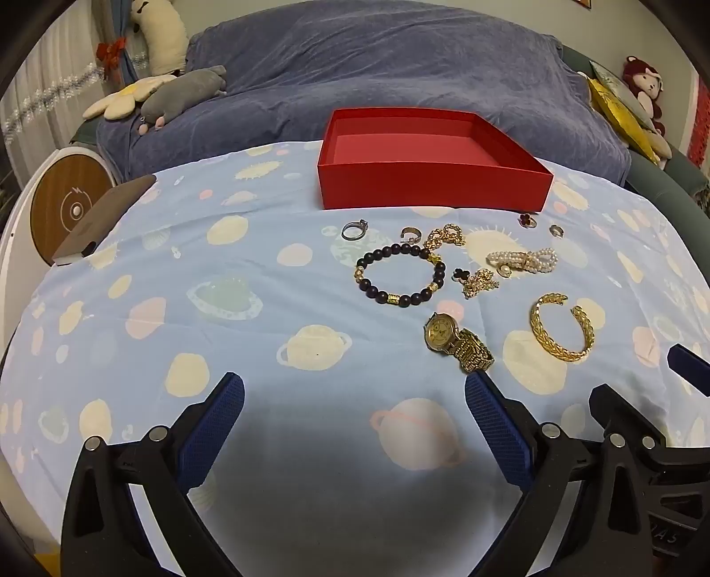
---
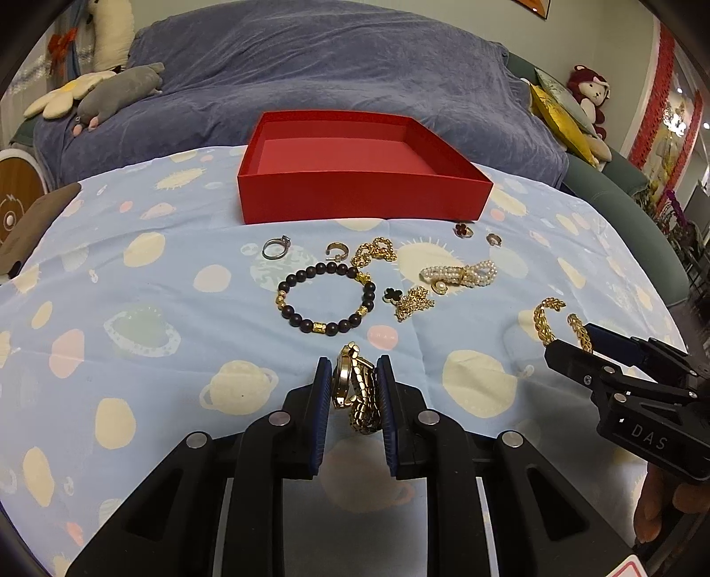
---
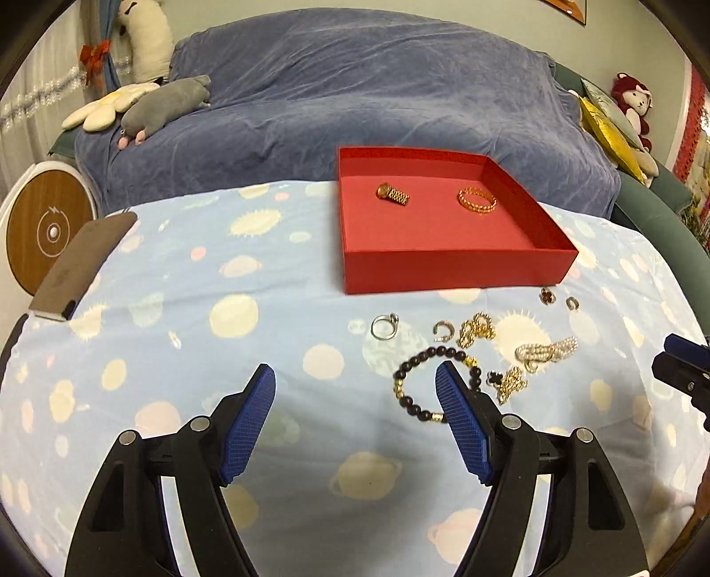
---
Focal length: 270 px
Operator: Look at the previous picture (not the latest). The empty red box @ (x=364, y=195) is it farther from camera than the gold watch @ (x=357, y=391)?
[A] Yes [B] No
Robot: [A]
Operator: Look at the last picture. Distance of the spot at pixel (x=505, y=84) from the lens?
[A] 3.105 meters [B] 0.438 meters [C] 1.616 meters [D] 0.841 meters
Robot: [D]
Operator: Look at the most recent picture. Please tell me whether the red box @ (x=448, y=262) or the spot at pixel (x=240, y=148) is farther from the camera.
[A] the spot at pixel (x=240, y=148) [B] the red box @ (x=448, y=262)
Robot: [A]
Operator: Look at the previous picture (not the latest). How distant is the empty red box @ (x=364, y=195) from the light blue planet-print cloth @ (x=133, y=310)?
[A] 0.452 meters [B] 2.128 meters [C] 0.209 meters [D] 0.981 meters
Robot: [C]
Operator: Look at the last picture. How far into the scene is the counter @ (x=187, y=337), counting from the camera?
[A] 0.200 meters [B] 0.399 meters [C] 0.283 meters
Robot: [A]
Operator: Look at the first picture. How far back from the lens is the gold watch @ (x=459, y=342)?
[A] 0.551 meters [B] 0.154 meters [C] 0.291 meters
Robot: [B]
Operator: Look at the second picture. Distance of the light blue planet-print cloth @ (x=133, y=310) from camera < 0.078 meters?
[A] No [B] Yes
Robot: [A]
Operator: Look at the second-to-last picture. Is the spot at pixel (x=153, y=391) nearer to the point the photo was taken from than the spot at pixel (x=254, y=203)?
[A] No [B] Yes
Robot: [B]
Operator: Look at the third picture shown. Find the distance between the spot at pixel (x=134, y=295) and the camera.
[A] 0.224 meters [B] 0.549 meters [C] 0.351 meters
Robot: [A]
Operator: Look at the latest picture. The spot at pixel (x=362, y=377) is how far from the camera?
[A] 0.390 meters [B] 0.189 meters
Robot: [B]
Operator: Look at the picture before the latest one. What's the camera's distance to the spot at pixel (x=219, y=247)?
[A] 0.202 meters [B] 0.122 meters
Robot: [A]
